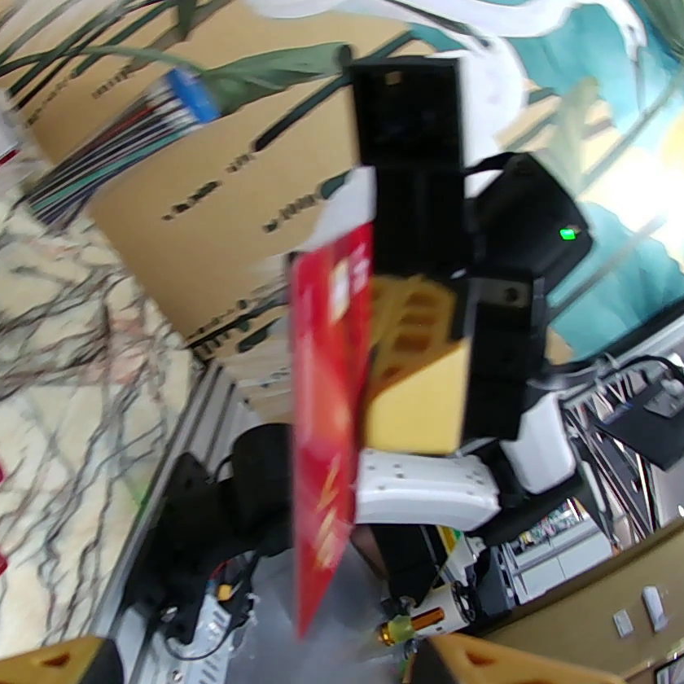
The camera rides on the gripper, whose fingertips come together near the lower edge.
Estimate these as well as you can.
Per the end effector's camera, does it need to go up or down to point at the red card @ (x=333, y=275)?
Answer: Up
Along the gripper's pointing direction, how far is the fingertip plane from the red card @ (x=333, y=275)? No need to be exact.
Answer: 4 cm
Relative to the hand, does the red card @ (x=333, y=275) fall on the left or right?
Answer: Right
